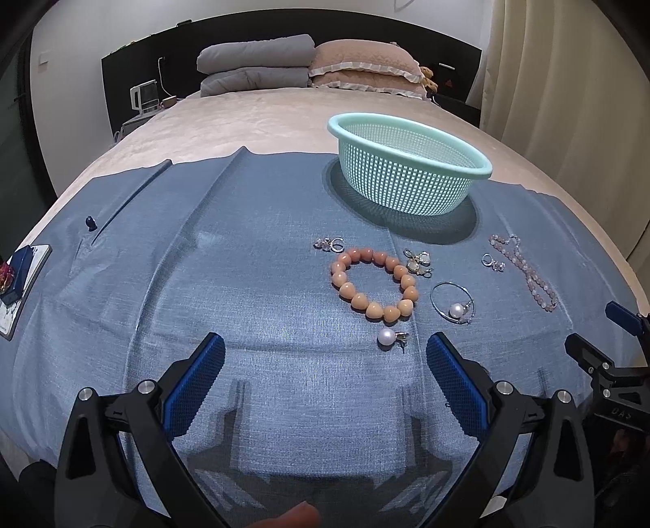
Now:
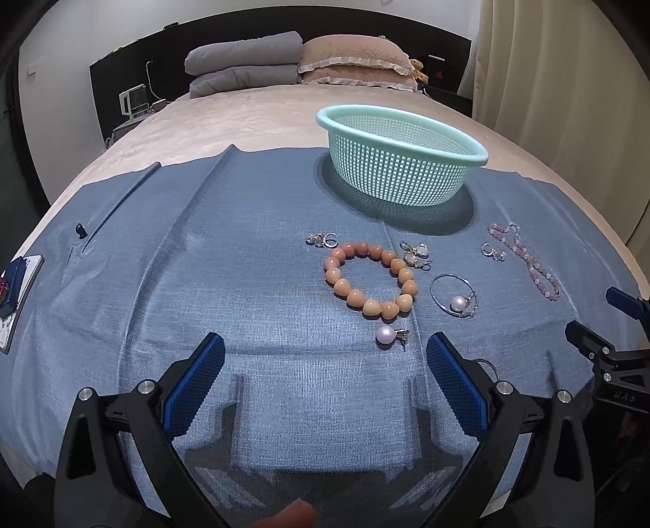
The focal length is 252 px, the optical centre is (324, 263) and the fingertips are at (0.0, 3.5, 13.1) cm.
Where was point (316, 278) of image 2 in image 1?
[323, 280]
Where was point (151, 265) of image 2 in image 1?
[163, 261]
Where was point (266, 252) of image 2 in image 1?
[275, 254]
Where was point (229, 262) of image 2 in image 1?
[239, 261]
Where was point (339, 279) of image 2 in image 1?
[345, 283]
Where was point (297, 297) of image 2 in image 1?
[304, 298]
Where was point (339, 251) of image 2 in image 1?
[345, 255]
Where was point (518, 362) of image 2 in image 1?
[511, 369]
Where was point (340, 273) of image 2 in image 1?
[345, 276]
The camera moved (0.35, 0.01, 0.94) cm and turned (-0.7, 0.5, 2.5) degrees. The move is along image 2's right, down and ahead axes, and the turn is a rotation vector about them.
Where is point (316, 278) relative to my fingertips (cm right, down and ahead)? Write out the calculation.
Match in image 1: (323, 280)
Lens distortion: small
With the camera's turn undone = (323, 280) rotated by (0.7, -0.5, -2.5) degrees = (321, 277)
Shift in x = 321 - 316 = 5 px, too small to triangulate
Depth ≈ 18.6 cm
Right of the camera = (x - centre x) × depth / focal length = (316 - 324) × 18.6 / 252 = -0.6 cm
Down from the camera = (y - centre y) × depth / focal length = (278 - 263) × 18.6 / 252 = 1.1 cm
From the fingertips = (right, down, depth) - fingertips = (-0.6, 1.1, 18.6) - (0.0, 3.5, 13.1) = (-0.6, -2.4, 5.5) cm
Would closing now pinch that exact spot? no
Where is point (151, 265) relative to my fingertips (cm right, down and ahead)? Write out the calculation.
Match in image 1: (163, 261)
Lens distortion: too large to triangulate
Depth ≈ 16.9 cm
Right of the camera ≈ -14.0 cm
Down from the camera ≈ 0.1 cm
From the fingertips = (right, down, depth) - fingertips = (-14.0, 0.1, 16.9) - (0.0, 3.5, 13.1) = (-14.0, -3.4, 3.8) cm
Would closing now pinch that exact spot? no
